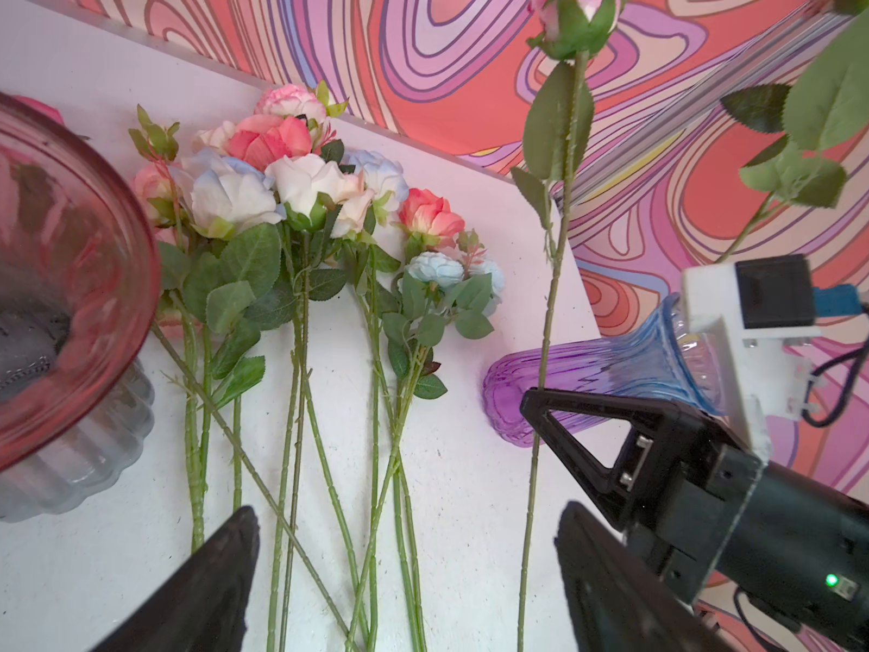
Question: For someone standing opposite the camera and facing it, is the purple vase at (654,363) to their left or right of the pale pink rose at (288,100)?
(A) left
(B) right
Answer: A

Question: To bring the purple vase at (654,363) to the middle of the view, should the image content be dragged right or left?
(A) right
(B) left
Answer: B

Question: In standard image coordinates, is the x value of the pale pink rose at (288,100) less than half the image width?
(A) no
(B) yes
Answer: B

